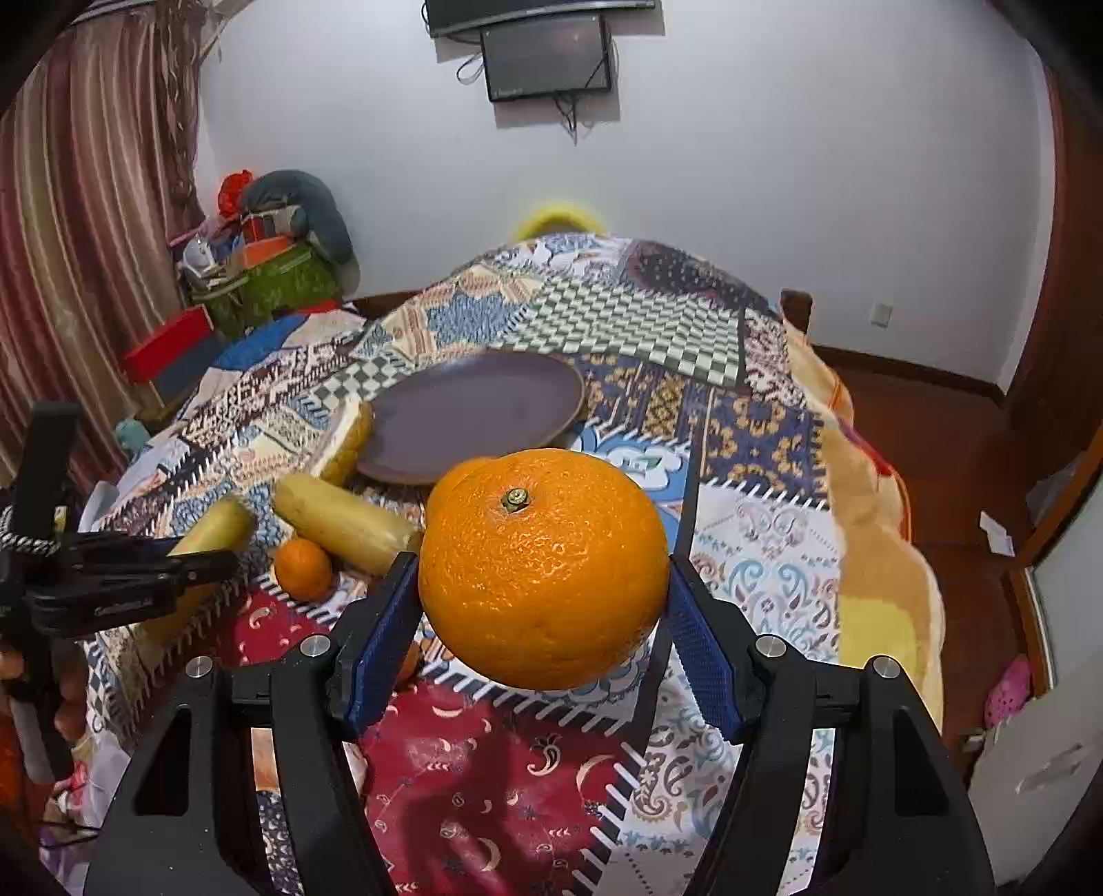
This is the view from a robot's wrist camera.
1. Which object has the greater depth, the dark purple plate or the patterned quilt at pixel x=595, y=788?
That would be the dark purple plate.
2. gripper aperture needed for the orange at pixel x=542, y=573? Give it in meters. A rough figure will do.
About 0.06 m.
